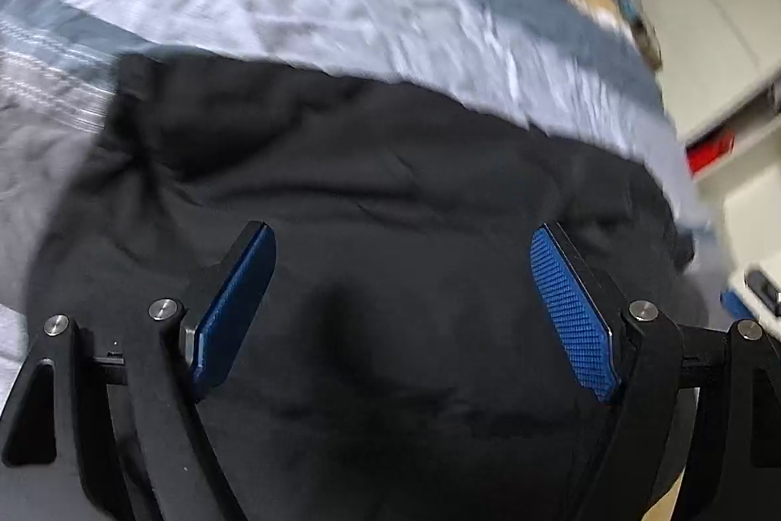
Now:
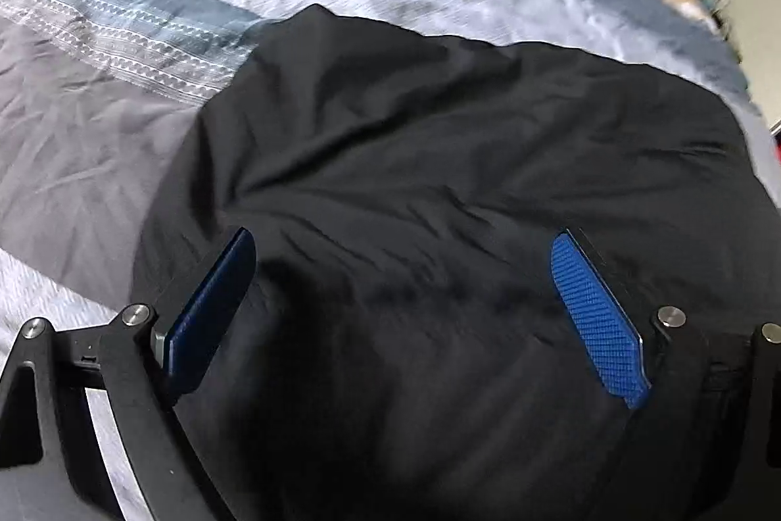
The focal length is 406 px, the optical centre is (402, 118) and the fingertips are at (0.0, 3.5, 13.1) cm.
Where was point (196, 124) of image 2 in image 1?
[87, 150]
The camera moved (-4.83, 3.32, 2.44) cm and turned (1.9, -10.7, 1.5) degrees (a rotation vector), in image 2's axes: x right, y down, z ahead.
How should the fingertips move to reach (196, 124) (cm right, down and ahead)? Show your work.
Same point in image 1: (87, 150)
Lens distortion: too large to triangulate
Depth by eye ≈ 16.5 cm
Right of the camera ≈ -9.2 cm
Down from the camera ≈ 0.3 cm
From the fingertips = (right, down, depth) - fingertips = (-9.2, 0.3, 16.5) - (0.0, 3.5, 13.1) = (-9.2, -3.2, 3.4) cm
If I closed now, would that point be between the fingertips? no
